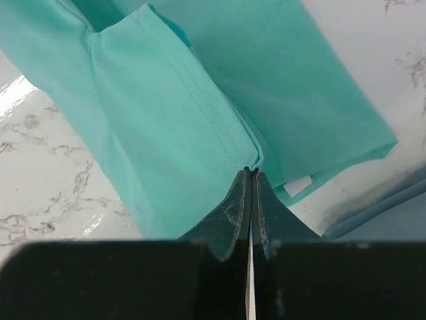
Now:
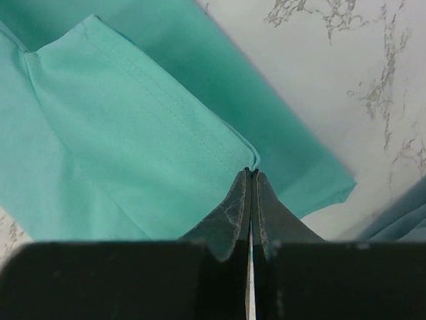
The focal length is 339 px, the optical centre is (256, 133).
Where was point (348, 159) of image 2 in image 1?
[390, 120]
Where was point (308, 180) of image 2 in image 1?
[352, 135]
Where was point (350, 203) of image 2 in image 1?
[387, 159]
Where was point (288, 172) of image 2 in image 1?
[336, 126]
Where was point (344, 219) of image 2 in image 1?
[380, 173]
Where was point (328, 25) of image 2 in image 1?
out of view
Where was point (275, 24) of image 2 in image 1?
out of view
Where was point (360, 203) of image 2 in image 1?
[396, 160]
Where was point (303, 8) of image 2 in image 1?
out of view
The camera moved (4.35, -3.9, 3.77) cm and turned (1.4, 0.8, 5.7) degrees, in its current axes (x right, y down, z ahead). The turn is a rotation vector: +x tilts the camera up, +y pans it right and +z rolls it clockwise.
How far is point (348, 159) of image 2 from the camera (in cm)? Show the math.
Same point in image 1: (390, 120)
Lens distortion: small
With the camera's turn undone = (390, 120) rotated by (-1.4, -0.8, -5.7) degrees = (383, 115)
Shift in y = 115 - 159 = -44 px
Pixels from centre = 115 - 133 = -18 px
Depth = (focal length × move down - pixels from centre × move ahead) / shift = (339 × (-3.9) - (-18) × 3.77) / (-44) = (-1322.1 - (-67.86)) / (-44) = -1254.24 / (-44) = 28.5 cm
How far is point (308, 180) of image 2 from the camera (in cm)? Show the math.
Same point in image 1: (352, 135)
Lens distortion: small
With the camera's turn undone = (352, 135) rotated by (-1.4, -0.8, -5.7) degrees = (347, 134)
Shift in y = 134 - 180 = -46 px
Pixels from centre = 134 - 133 = 1 px
Depth = (focal length × move down - pixels from centre × move ahead) / shift = (339 × (-3.9) - 1 × 3.77) / (-46) = (-1322.1 - 3.77) / (-46) = -1325.87 / (-46) = 28.8 cm
